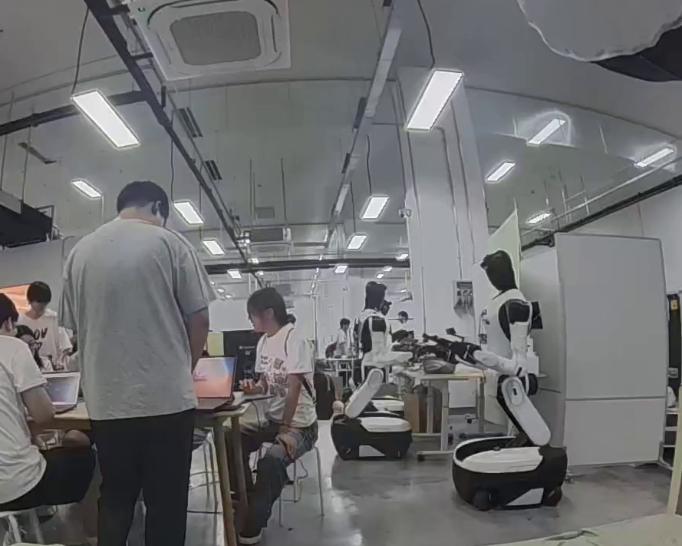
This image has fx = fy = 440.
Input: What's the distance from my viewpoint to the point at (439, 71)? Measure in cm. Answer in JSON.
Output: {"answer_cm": 380}
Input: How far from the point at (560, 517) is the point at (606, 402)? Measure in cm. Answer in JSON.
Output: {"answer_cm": 116}
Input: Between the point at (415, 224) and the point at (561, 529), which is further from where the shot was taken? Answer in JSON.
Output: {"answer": "point at (415, 224)"}
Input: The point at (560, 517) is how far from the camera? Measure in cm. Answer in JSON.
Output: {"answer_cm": 206}
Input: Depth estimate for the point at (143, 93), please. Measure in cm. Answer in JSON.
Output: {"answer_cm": 387}
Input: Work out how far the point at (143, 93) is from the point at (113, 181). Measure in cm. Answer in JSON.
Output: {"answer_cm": 372}
